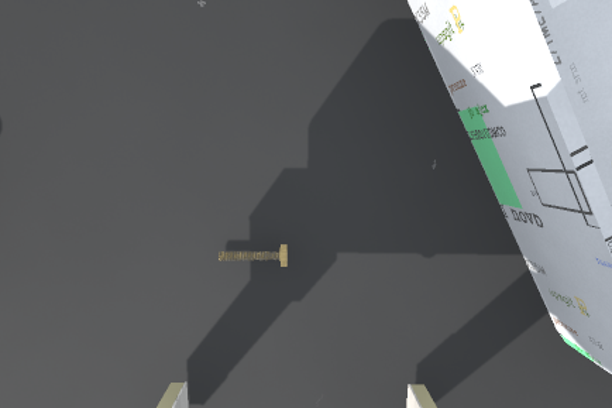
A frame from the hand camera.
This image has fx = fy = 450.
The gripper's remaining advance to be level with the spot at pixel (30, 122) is 0.6 centimeters.
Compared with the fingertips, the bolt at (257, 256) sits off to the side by 1.3 centimeters to the left.
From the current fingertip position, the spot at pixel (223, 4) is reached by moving 2.1 centimeters to the left, 12.3 centimeters up and 0.5 centimeters forward.
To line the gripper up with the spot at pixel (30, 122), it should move 8.1 centimeters to the left and 9.1 centimeters up.
